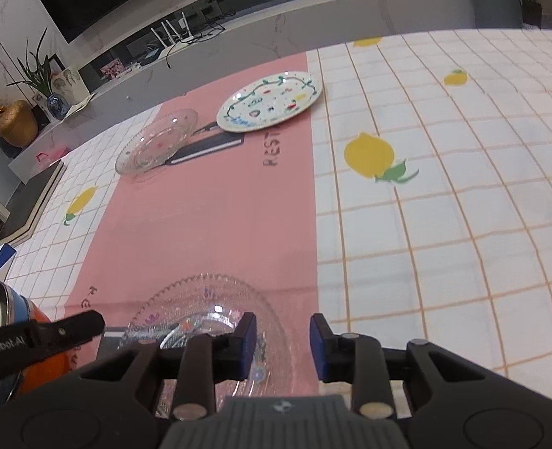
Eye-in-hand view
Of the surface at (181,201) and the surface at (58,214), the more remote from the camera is the surface at (58,214).
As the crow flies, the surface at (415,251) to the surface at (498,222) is 3.0 in.
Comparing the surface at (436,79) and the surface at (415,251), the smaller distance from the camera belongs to the surface at (415,251).
